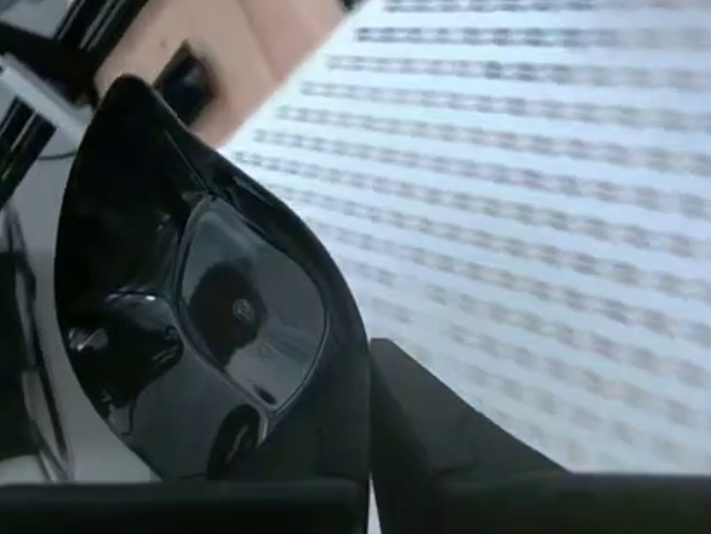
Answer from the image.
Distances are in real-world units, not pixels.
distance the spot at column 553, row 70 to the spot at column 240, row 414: 14.3 centimeters
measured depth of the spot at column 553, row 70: 18.4 centimeters
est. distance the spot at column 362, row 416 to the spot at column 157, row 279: 8.1 centimeters
